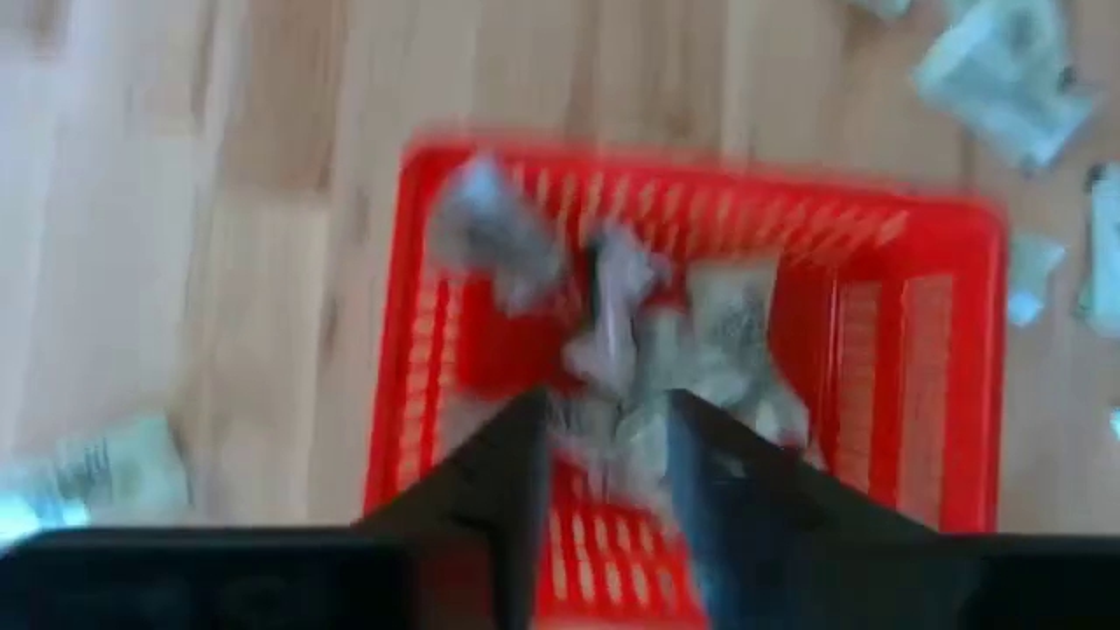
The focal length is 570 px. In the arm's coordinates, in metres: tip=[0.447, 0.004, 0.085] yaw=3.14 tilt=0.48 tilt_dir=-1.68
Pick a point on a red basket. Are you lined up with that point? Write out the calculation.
Red basket: at (893, 282)
Where the gripper would land: (585, 409)
Gap right in the picture ≈ 0.093 m
Gap up in the picture ≈ 0.038 m
Picture right, in the arm's axes = (cos(yaw), sin(yaw)) = (cos(3.14), sin(3.14)) = (-1.000, 0.002)
Picture up, in the arm's axes = (-sin(yaw), cos(yaw)) = (-0.002, -1.000)
Move = gap right · picture right + gap up · picture up = 0.093 · (-1.000, 0.002) + 0.038 · (-0.002, -1.000) = (-0.093, -0.038) m
New position = tip + move = (0.447, 0.004) + (-0.093, -0.038) = (0.354, -0.034) m
Length of the move = √((-0.093)² + (-0.038)²) = 0.100 m
Lined up (within 0.02 m)? 0.100 ≥ 0.02, so no
